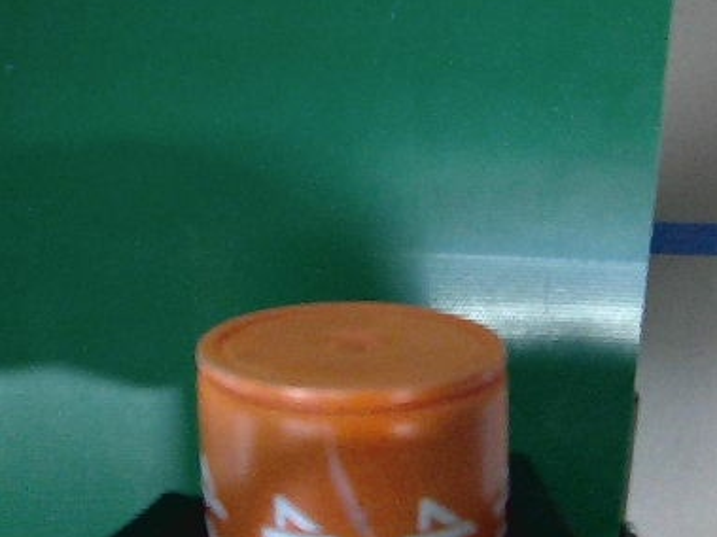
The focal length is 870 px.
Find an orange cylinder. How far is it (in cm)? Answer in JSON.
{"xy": [352, 416], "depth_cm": 11.9}
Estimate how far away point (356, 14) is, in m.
0.158
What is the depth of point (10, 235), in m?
0.157
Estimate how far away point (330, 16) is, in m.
0.158
